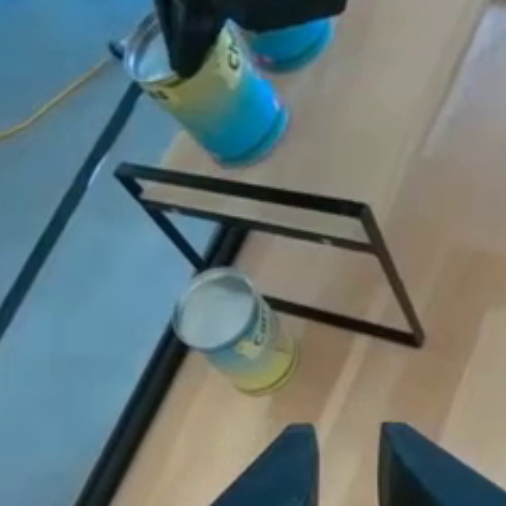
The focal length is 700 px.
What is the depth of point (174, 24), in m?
0.389
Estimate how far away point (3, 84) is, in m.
2.498
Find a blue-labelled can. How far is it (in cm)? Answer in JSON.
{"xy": [226, 106], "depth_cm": 45.2}
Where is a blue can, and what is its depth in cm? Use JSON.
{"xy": [284, 48], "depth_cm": 51.4}
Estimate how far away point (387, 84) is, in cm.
48.7
